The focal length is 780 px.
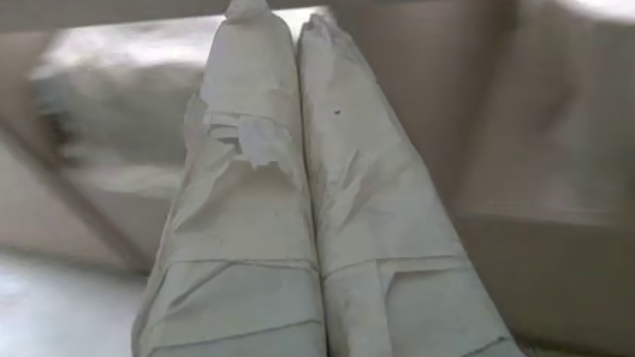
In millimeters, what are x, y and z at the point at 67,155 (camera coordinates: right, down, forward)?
(-503, -46, 1530)

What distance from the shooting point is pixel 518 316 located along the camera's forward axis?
1.291 metres

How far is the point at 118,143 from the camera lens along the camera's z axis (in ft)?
4.685

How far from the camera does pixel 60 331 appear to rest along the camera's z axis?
184.5 cm

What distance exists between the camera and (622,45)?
86.5 cm

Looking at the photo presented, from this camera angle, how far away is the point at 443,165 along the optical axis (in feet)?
3.463

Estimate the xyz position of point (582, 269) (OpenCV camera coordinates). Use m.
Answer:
(0.347, 0.117, 1.101)

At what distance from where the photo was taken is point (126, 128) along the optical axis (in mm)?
1400

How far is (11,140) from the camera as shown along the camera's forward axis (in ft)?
4.715

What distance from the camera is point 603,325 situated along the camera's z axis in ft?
3.998

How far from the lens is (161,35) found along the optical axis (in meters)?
1.287
